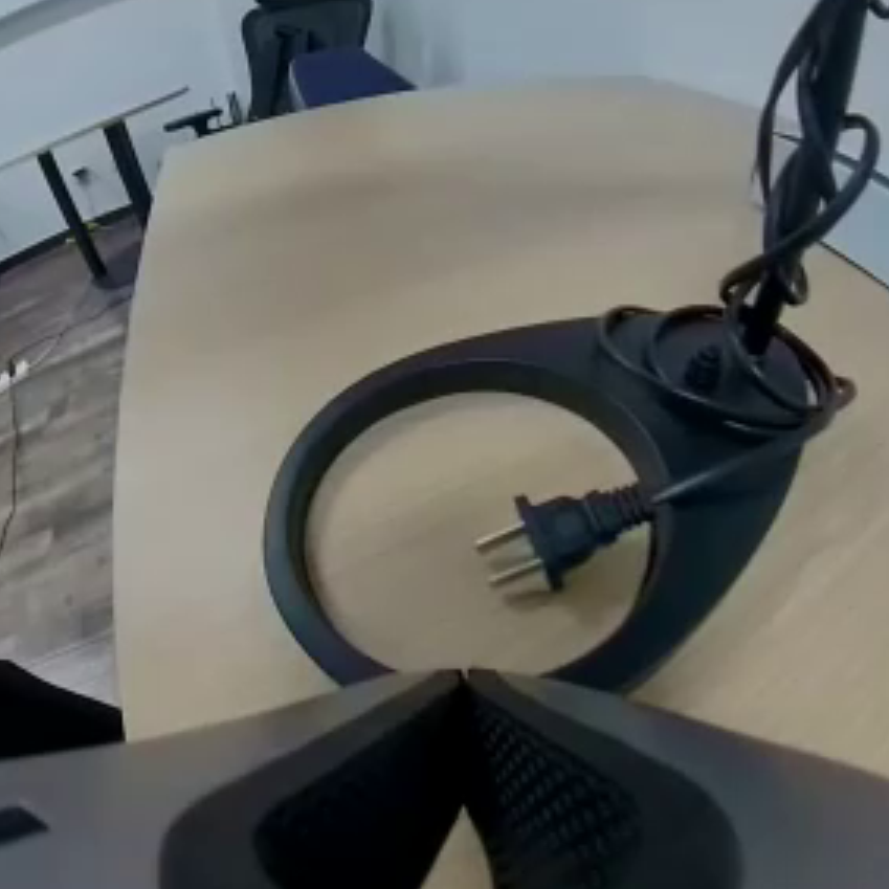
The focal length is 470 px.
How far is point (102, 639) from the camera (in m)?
0.899
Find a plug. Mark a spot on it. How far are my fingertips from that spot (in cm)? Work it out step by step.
Where the fingertips would meet: at (441, 667), depth ≈ 10.7 cm
Plug: at (567, 532), depth ≈ 13.3 cm
Forward = object depth - fingertip depth = 13.3 - 10.7 = 2.6 cm
Right of the fingertips ≈ 3.5 cm
Down from the fingertips ≈ -2.8 cm
Total distance = √(forward² + right² + down²) = √(2.6² + 3.5² + (-2.8)²) = 5.2 cm
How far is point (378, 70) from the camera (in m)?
1.071
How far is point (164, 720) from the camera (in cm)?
11.4
